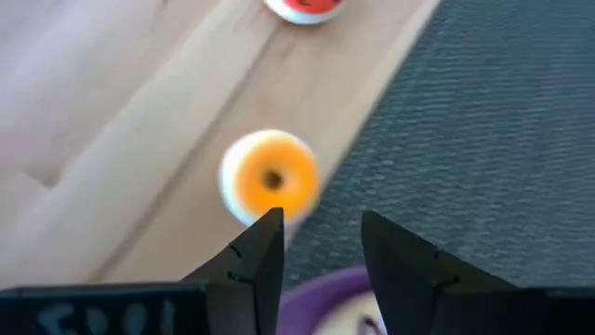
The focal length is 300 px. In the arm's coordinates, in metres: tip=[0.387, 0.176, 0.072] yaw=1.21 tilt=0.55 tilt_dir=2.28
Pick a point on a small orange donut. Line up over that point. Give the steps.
Small orange donut: pixel (270, 177)
Spot straight below the gripper: (296, 219)
Gap right in the picture ≈ -0.013 m
Gap up in the picture ≈ 0.021 m
Picture right, in the arm's axes = (cos(yaw), sin(yaw)) = (cos(1.21), sin(1.21)) = (0.353, 0.936)
Picture up, in the arm's axes = (-sin(yaw), cos(yaw)) = (-0.936, 0.353)
Move = gap right · picture right + gap up · picture up = -0.013 · (0.353, 0.936) + 0.021 · (-0.936, 0.353) = (-0.024, -0.005) m
Goal = tip + move = (0.387, 0.176) + (-0.024, -0.005) = (0.363, 0.171) m
Distance to move = √((-0.024)² + (-0.005)²) = 0.025 m
Lined up to begin with (within 0.02 m)? 0.025 ≥ 0.02, so no
